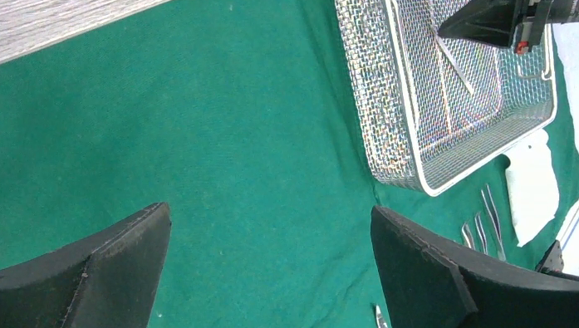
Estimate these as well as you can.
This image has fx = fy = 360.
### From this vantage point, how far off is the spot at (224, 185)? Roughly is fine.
The depth is 287 mm.

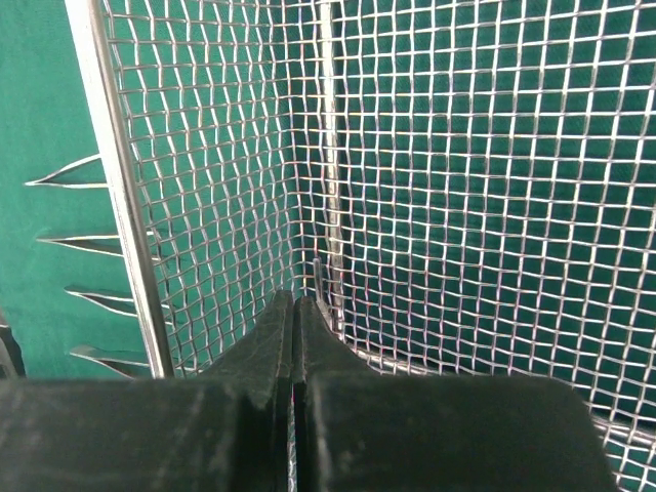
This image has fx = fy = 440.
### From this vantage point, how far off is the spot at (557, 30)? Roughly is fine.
The depth is 105 mm.

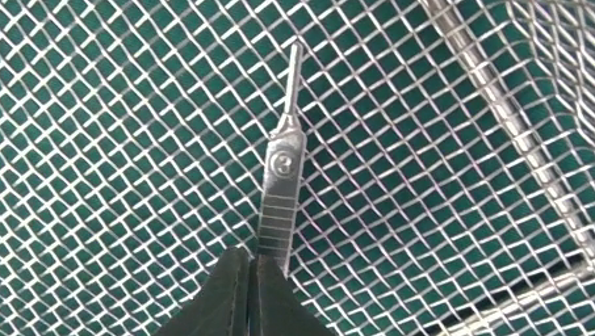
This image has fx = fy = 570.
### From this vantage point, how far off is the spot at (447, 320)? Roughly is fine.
The depth is 162 mm.

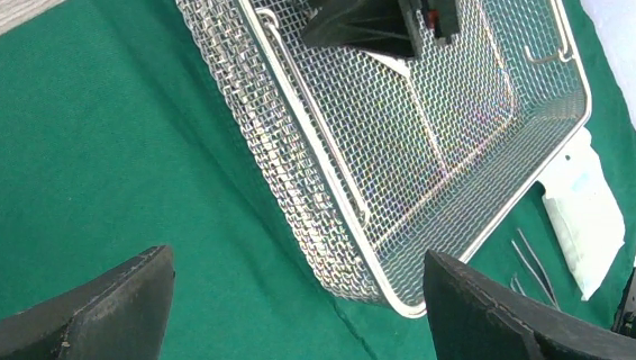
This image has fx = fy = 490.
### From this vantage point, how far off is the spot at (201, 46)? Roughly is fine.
The depth is 278 mm.

